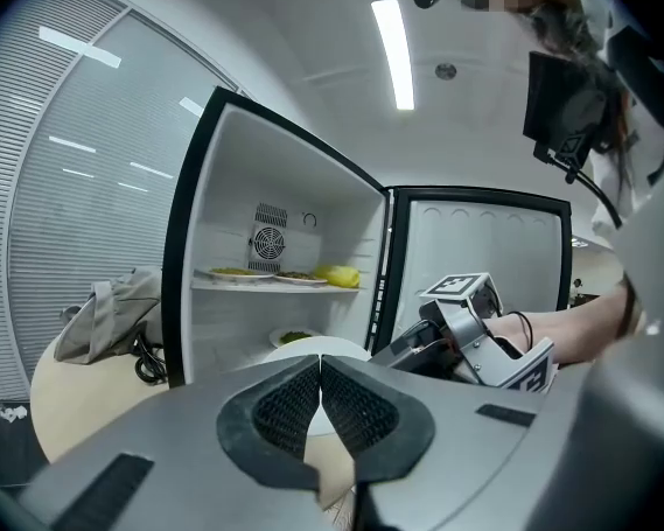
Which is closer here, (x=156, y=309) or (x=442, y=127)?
(x=156, y=309)

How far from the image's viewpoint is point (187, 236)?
0.497 feet

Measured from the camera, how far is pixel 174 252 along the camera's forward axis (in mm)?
143

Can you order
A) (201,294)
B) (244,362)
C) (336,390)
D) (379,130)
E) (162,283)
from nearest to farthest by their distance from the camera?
(336,390) < (162,283) < (244,362) < (201,294) < (379,130)

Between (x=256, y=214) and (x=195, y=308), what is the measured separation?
263mm

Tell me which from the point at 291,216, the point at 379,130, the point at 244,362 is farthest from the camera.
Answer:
the point at 379,130

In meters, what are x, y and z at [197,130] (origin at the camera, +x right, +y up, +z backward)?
(-0.150, 0.157, -0.139)

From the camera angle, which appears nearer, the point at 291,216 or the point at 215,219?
the point at 215,219

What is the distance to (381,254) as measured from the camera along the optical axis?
407mm

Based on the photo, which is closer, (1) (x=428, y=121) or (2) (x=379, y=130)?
(1) (x=428, y=121)

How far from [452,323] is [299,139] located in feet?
0.995

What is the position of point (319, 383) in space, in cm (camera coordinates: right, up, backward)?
(-0.7, -7.3, -9.6)

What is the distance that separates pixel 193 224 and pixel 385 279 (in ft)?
1.201

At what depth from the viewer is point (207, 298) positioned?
1.091 feet

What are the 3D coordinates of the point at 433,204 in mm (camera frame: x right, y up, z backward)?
(224, 133, -353)

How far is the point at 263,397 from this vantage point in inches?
2.28

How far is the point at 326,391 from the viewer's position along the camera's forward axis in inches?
3.71

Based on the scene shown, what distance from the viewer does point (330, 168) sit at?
0.303m

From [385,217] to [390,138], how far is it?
3.146 m

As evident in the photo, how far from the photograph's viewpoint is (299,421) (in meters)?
0.077

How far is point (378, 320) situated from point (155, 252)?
4.049ft

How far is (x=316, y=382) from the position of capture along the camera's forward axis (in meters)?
0.095

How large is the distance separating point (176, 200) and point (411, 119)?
11.916 ft
